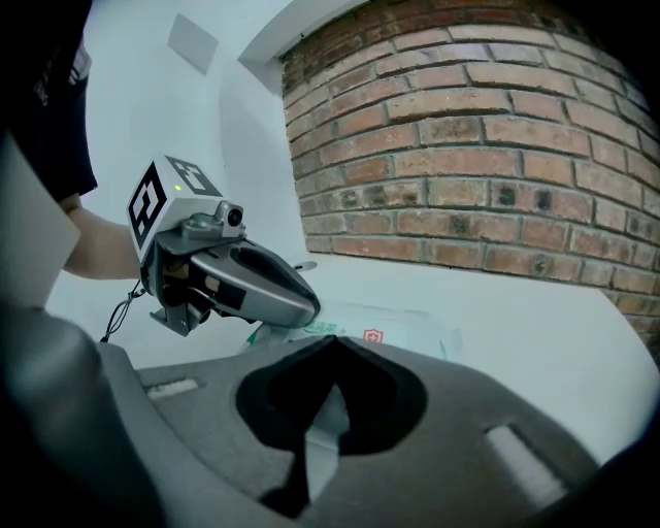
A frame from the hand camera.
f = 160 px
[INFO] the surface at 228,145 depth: 30.0 cm
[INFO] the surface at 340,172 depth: 35.4 cm
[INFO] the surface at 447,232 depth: 26.6 cm
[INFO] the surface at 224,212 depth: 12.7 cm
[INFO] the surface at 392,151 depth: 26.8 cm
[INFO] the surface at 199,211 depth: 10.8 cm
